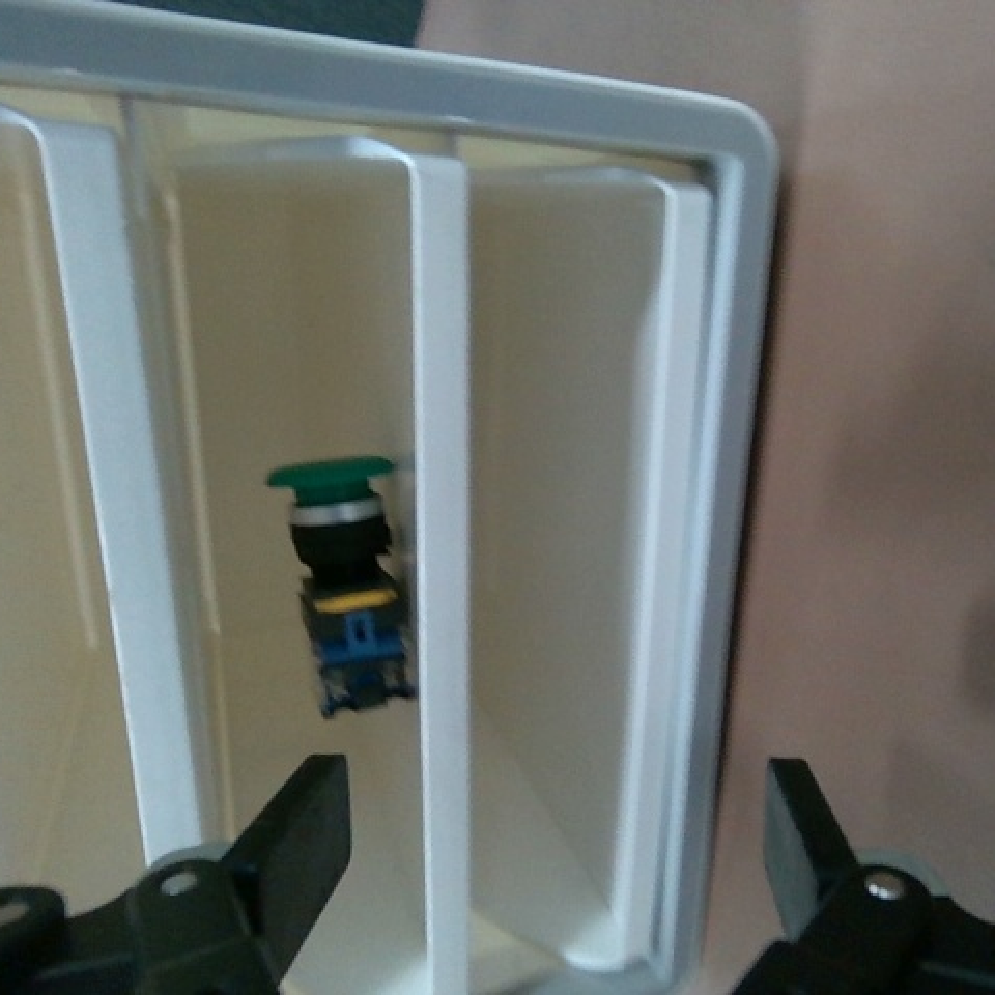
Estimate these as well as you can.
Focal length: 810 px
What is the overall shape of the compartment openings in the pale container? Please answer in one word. Rectangular
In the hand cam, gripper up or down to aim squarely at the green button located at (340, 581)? In the camera picture, the jaws need to travel toward the green button located at (340, 581) by going up.
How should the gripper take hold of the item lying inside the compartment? Grasp its body gently, avoiding the divider walls.
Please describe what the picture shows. A robotic gripper is positioned above a pale, divided container in which a green-capped push button with a black and blue body lies in one compartment.
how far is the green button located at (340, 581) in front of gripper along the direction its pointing The along-axis distance from the fingertips to the green button located at (340, 581) works out to 95 mm.
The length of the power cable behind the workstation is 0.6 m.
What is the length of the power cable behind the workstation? 0.6 m
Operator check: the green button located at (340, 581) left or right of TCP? With the gripper as reference, the green button located at (340, 581) sits to the left.
